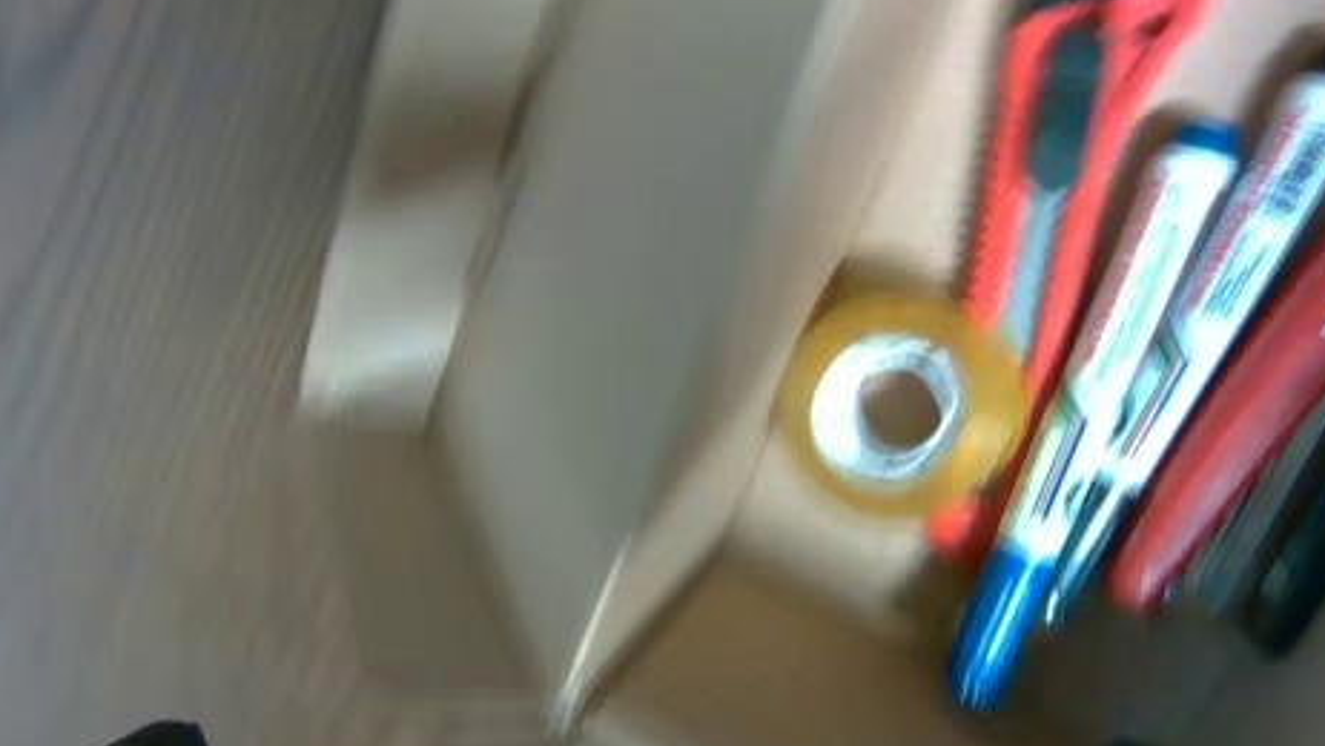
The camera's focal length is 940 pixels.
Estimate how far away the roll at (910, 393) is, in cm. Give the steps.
Real size ≈ 5.3 cm
Edges: (832, 495), (967, 320)
Size in the image = √((967 − 832)² + (495 − 320)²) = 221 px
Depth = focal length × real size / size in the image = 940 × 5.3 / 221 = 22.5 cm
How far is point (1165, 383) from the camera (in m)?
0.21
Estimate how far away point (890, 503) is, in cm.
23.0
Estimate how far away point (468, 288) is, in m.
0.27
